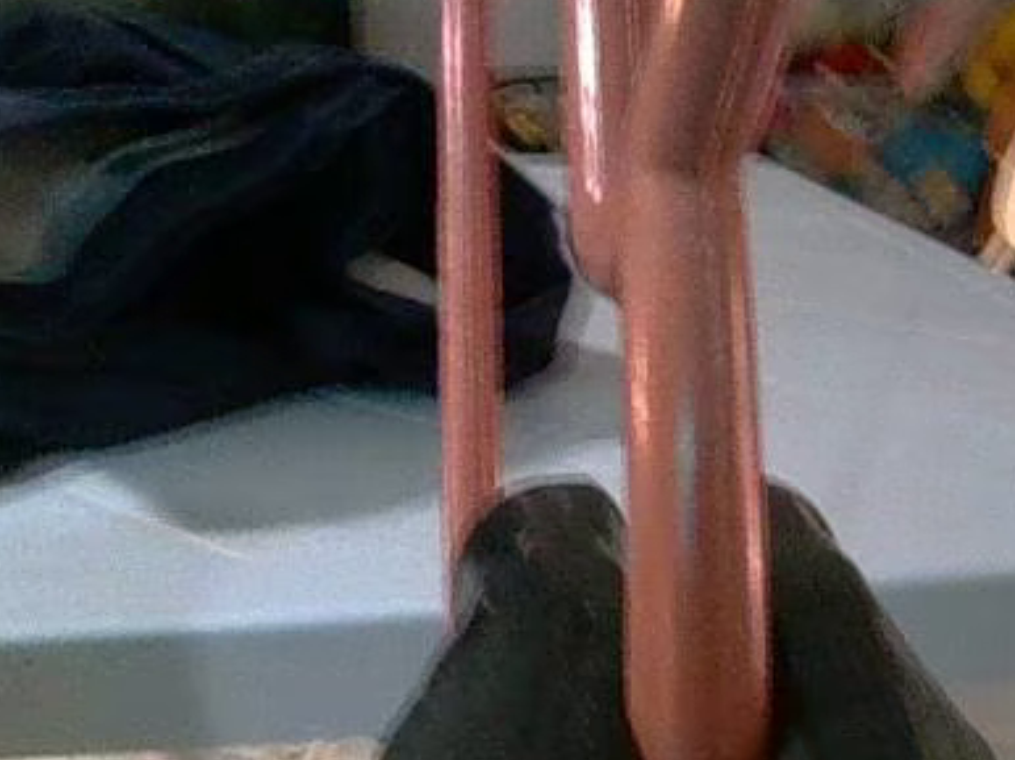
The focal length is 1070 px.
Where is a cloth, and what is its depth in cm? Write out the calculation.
Location: (182, 285)
Opposite edges: (52, 13), (132, 437)
Span in the image = sqrt((132 - 52)^2 + (437 - 13)^2) = 431 px
Physical span ≈ 13.2 cm
Depth = focal length * physical span / span in the image = 1070 * 13.2 / 431 = 32.8 cm
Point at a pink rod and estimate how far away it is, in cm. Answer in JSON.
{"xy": [695, 627], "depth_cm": 6.0}
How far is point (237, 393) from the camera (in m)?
0.379
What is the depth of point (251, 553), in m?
0.297
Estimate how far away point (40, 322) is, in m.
0.332
